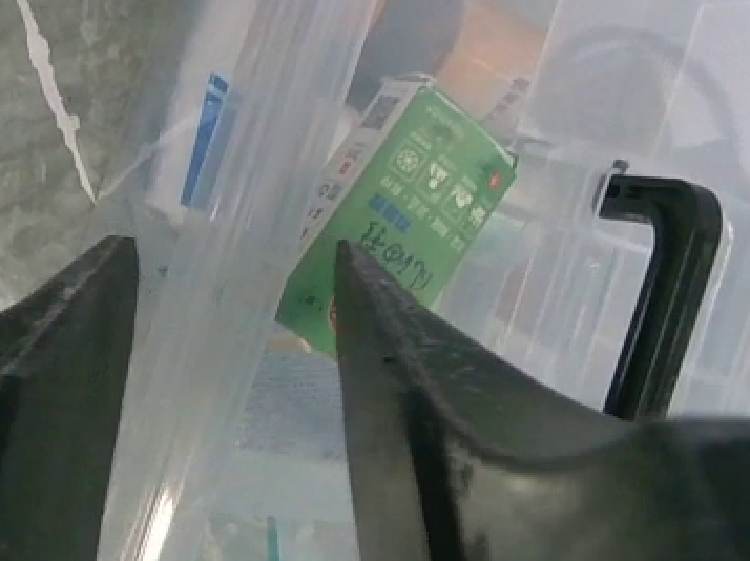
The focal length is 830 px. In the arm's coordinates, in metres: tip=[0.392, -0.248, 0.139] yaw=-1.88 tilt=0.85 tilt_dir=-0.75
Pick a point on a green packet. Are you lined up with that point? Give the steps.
Green packet: pixel (417, 183)
Going straight down, the gripper lands at: (268, 259)
Offset right in the image ≈ 0.034 m
Offset up in the image ≈ 0.012 m
Image right, in the arm's axes = (cos(yaw), sin(yaw)) = (cos(-1.88), sin(-1.88)) = (-0.304, -0.953)
Image up, in the arm's axes = (-sin(yaw), cos(yaw)) = (0.953, -0.304)
Move = offset right × image right + offset up × image up = 0.034 × (-0.304, -0.953) + 0.012 × (0.953, -0.304) = (0.001, -0.036) m
Target = tip + move = (0.392, -0.248) + (0.001, -0.036) = (0.393, -0.284) m
Distance to move = √(0.001² + (-0.036)²) = 0.036 m
Lined up (within 0.02 m)? 0.036 ≥ 0.02, so no
